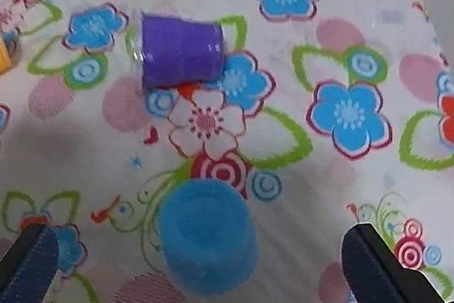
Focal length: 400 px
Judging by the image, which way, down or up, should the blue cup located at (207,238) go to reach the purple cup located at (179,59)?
up
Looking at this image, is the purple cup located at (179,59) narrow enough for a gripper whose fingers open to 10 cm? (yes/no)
Yes
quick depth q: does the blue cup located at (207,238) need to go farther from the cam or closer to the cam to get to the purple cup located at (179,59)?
farther
